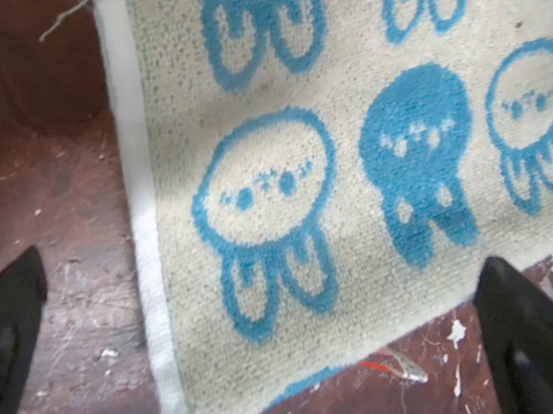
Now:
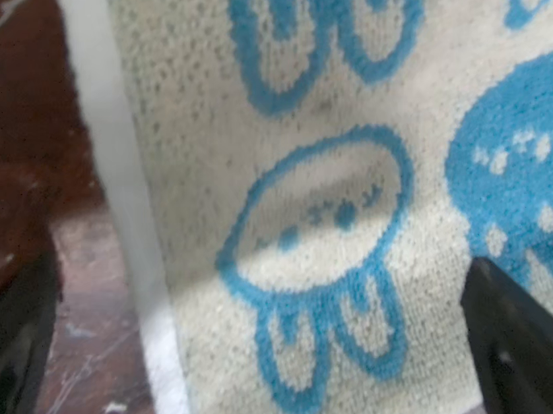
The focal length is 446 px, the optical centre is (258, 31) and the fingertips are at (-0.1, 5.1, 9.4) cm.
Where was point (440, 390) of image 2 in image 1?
[363, 320]
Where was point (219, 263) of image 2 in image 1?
[194, 210]
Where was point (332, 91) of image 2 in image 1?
[269, 76]
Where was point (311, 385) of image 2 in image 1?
[264, 316]
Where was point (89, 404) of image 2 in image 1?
[89, 346]
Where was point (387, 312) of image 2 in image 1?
[321, 263]
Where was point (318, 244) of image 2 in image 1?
[267, 205]
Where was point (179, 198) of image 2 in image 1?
[168, 143]
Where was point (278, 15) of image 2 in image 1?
[232, 23]
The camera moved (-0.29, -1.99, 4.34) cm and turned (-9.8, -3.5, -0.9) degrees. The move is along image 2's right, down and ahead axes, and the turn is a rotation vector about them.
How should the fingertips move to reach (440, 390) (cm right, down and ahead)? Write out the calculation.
In image 1: (363, 320)
Lens distortion: small
Corrected for the turn = (363, 320) rotated by (9.8, 3.5, 0.9) degrees = (378, 227)
Parallax in y = 227 - 390 = -163 px
Pixels from centre = 227 - 31 = 196 px
Depth = (focal length * move down - pixels from centre * move ahead) / parallax = (446 * (-1.99) - 196 * 4.34) / (-163) = (-887.54 - 850.64) / (-163) = -1738.18 / (-163) = 10.7 cm
Right of the camera: about 4.4 cm
Down from the camera: about 8.1 cm
Offset = (right, down, depth) - fingertips = (4.4, 8.1, 10.7) - (-0.1, 5.1, 9.4) = (4.5, 3.0, 1.3) cm
If I closed now, would that point be between the fingertips? no
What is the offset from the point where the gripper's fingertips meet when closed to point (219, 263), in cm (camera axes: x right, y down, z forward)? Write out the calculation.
In image 1: (194, 210)
Lens distortion: small
Corrected for the turn = (194, 210) rotated by (9.8, 3.5, 0.9) degrees = (222, 125)
Parallax in y = 125 - 263 = -138 px
Pixels from centre = 125 - 31 = 94 px
Depth = (focal length * move down - pixels from centre * move ahead) / parallax = (446 * (-1.99) - 94 * 4.34) / (-138) = (-887.54 - 407.96) / (-138) = -1295.5 / (-138) = 9.4 cm
Right of the camera: about -0.8 cm
Down from the camera: about 4.6 cm
Offset = (right, down, depth) - fingertips = (-0.8, 4.6, 9.4) - (-0.1, 5.1, 9.4) = (-0.7, -0.5, 0.0) cm
If I closed now, would that point be between the fingertips? yes
